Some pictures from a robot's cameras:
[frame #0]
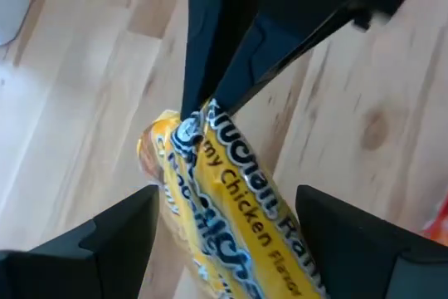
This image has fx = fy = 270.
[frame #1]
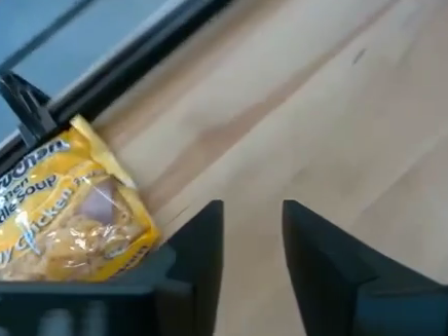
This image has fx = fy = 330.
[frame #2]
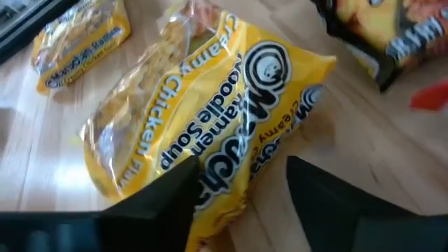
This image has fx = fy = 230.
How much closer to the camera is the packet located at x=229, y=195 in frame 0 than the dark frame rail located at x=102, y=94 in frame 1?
0.163 meters

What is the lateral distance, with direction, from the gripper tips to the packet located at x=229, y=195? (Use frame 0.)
Left 0.002 meters

